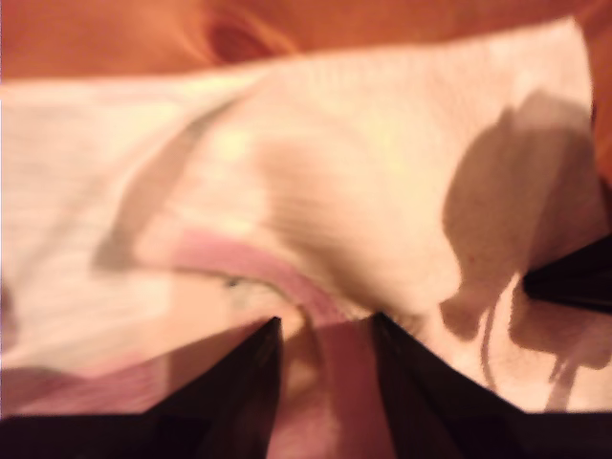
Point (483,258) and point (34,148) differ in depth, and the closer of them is point (34,148).
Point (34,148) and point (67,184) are one centimetre apart.
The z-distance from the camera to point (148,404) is twelve centimetres.
